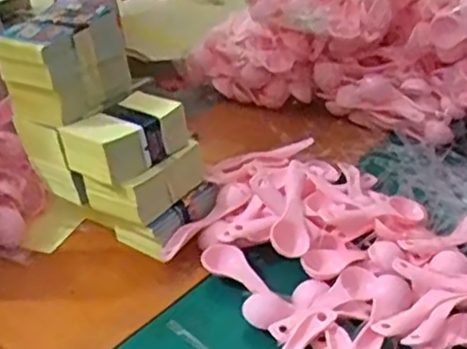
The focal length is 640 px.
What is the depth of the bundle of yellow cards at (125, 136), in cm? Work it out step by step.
Edge pixels: (67, 164), (183, 108)
True span ≈ 11.7 cm
Apparent span = √((183 - 67)² + (164 - 108)²) = 129 px
Depth = focal length × true span / apparent span = 640 × 11.7 / 129 = 58.0 cm
